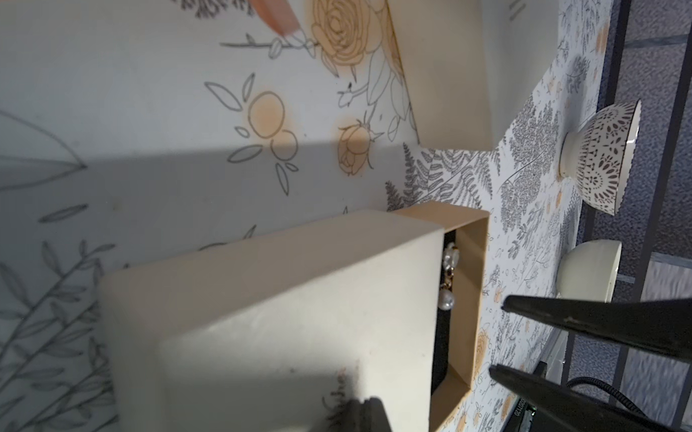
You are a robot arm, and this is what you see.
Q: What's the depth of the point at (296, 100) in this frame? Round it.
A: 11 cm
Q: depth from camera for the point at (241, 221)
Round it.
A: 10 cm
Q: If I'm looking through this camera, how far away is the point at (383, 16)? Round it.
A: 13 cm
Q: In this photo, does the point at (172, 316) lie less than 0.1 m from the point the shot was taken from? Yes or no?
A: yes
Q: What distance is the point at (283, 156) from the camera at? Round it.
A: 11 cm
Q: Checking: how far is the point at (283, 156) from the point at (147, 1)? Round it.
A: 5 cm
